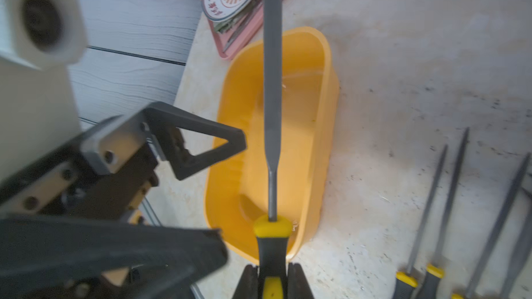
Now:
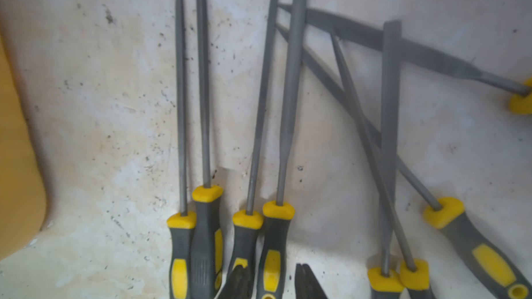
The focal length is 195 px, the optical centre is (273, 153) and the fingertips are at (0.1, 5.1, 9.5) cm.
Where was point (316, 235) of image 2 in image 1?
out of view
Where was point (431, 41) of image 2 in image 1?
out of view
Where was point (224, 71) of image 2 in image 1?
[465, 201]
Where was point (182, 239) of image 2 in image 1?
[405, 291]
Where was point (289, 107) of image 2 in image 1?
[524, 242]
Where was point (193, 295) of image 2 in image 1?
out of view
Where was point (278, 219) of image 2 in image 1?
out of view
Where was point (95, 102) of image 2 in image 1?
[364, 189]
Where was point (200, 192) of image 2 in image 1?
[433, 268]
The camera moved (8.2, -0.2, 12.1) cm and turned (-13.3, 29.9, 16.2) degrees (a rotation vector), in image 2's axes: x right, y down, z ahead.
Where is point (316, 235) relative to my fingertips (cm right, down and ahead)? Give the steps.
In image 1: out of view, so can't triangulate
Depth by eye ≈ 11.0 cm
Right of the camera ≈ 2.5 cm
Down from the camera ≈ 4.3 cm
From the fingertips = (right, down, depth) − fingertips = (2.5, 4.3, 11.0) − (0.1, 5.1, 9.5) = (2.4, -0.8, 1.5) cm
Would closing now pinch that exact spot? no
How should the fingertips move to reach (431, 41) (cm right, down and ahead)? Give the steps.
In image 1: out of view, so can't triangulate
Depth by eye ≈ 8.8 cm
Right of the camera ≈ 7.2 cm
Down from the camera ≈ -4.8 cm
From the fingertips = (right, down, depth) − fingertips = (7.2, -4.8, 8.8) − (0.1, 5.1, 9.5) = (7.1, -9.9, -0.7) cm
Would closing now pinch that exact spot? no
